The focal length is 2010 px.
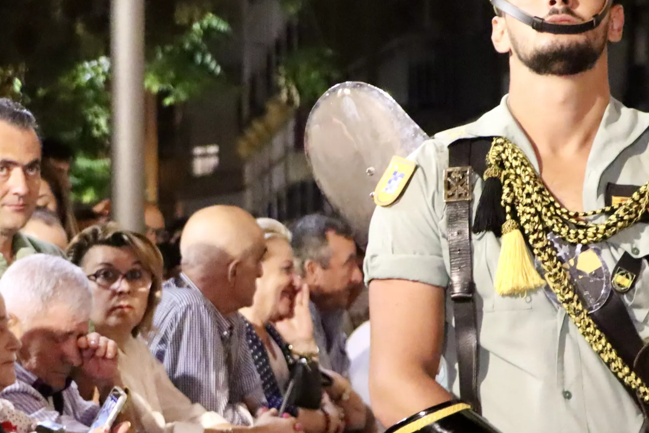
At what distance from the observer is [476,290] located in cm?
395

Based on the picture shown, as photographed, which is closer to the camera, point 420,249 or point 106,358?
point 420,249

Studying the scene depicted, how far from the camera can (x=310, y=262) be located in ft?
34.0

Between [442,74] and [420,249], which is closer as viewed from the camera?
[420,249]

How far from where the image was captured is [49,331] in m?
5.86

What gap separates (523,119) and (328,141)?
8.62 feet

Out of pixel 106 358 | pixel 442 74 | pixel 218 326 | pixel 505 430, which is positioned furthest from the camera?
pixel 442 74

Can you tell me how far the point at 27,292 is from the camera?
5839 mm

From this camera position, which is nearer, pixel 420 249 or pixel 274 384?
pixel 420 249

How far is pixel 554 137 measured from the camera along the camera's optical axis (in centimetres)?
403

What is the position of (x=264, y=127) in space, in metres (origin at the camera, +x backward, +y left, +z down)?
(-31.72, 0.95, -1.40)

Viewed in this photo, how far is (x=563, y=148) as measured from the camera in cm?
403

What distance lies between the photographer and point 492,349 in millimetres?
3935

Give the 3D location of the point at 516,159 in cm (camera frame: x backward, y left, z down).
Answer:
(-397, -37, -11)

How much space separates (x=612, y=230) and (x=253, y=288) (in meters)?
3.95

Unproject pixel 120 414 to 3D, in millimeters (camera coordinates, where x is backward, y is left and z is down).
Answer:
(-5148, 523, 508)

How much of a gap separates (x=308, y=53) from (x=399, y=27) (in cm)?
257

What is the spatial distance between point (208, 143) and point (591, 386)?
1155 inches

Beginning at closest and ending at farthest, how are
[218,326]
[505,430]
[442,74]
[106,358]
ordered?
[505,430], [106,358], [218,326], [442,74]

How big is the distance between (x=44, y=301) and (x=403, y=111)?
1507 mm

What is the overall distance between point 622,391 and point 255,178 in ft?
97.3

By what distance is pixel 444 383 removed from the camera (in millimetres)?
4023

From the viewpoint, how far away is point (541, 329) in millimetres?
3890
